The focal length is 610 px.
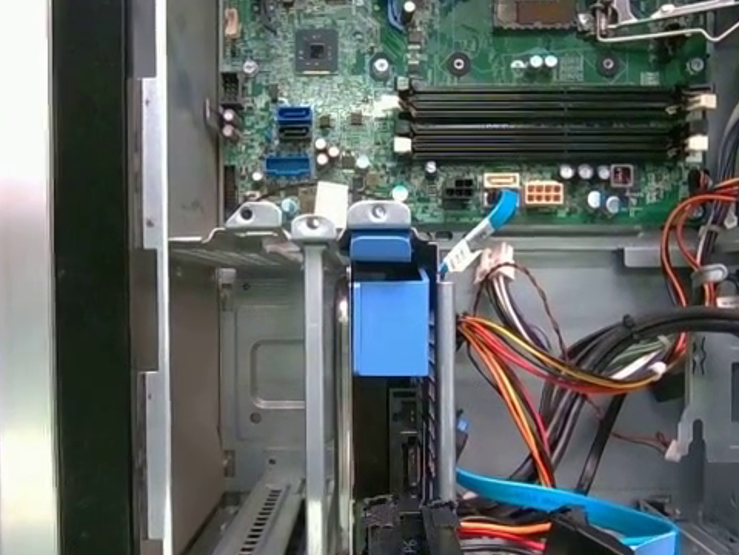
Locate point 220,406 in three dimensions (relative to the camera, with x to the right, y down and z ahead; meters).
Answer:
(-0.078, 0.068, 0.317)

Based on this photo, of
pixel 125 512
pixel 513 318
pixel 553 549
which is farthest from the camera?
pixel 513 318

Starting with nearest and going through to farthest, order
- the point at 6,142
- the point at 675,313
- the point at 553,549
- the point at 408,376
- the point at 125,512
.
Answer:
the point at 553,549
the point at 125,512
the point at 408,376
the point at 675,313
the point at 6,142

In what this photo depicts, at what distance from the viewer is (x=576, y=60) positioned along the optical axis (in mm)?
313

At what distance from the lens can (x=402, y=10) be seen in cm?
30.7

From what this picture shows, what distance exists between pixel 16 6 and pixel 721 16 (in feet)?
1.183

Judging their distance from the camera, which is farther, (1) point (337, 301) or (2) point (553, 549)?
(1) point (337, 301)

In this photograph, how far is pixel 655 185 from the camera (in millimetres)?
312

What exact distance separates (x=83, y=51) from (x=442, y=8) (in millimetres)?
209

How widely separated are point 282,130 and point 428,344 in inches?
6.98

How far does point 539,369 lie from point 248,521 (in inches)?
5.50

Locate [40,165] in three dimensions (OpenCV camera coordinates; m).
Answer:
(-0.178, -0.060, 0.329)

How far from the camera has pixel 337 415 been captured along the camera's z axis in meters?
0.176

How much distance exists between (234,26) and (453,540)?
0.273m

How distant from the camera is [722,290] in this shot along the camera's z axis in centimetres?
28.5

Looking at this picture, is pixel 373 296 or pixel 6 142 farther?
pixel 6 142

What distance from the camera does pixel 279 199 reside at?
0.310 meters

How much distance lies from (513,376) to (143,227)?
164mm

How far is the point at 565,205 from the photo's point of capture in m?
0.311

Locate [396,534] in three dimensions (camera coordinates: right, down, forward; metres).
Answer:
(0.008, 0.072, 0.167)

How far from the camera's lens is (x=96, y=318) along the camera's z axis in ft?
0.500

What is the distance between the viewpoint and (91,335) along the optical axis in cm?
15.2

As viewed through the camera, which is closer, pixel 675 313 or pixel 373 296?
pixel 373 296
